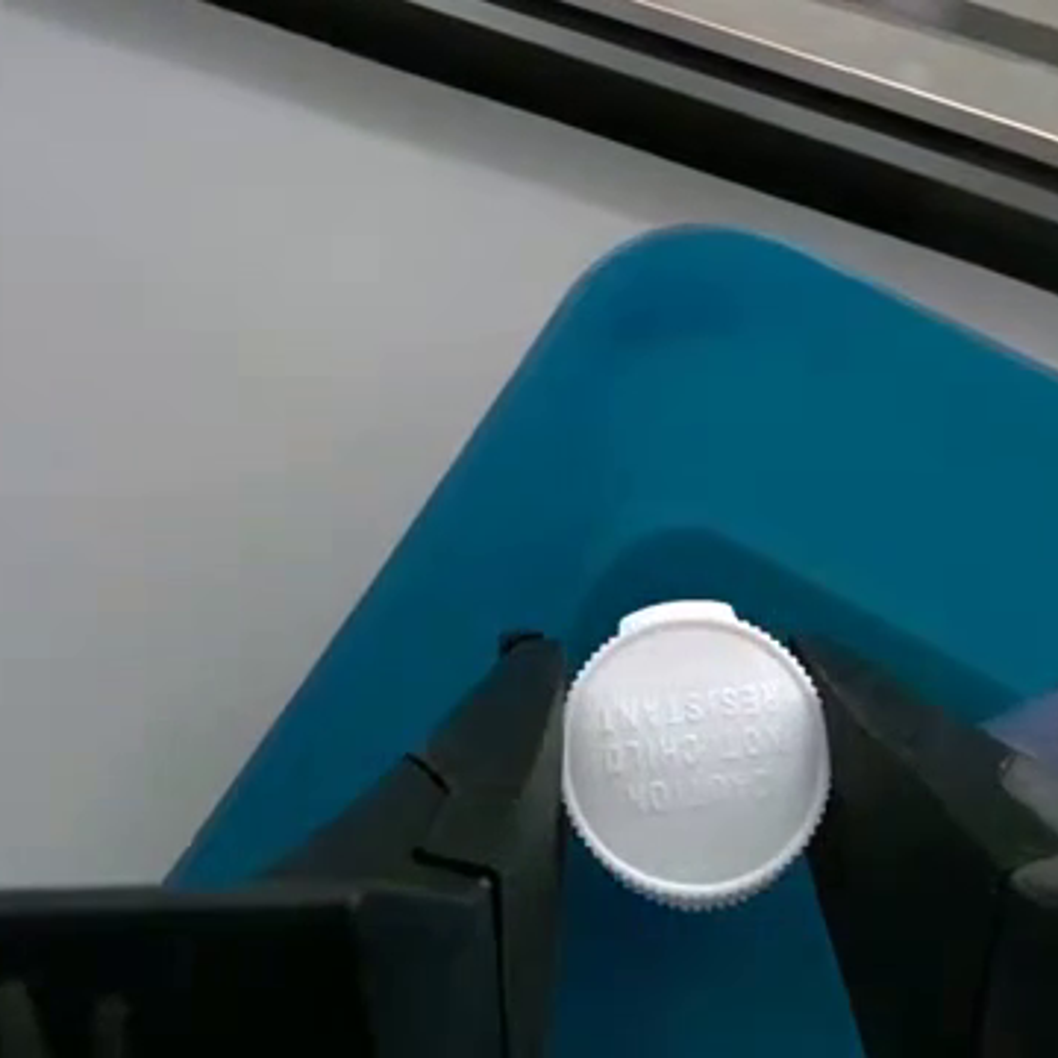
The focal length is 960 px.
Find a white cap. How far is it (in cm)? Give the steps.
Position in the image: (695, 753)
Edges: (584, 664), (802, 849)
Apparent size = √((802 - 584)² + (849 - 664)²) = 286 px
Real size ≈ 2.7 cm
Depth = focal length · real size / apparent size = 960 · 2.7 / 286 = 9.1 cm
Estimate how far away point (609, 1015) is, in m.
0.140
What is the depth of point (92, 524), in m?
0.171
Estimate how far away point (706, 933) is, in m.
0.144
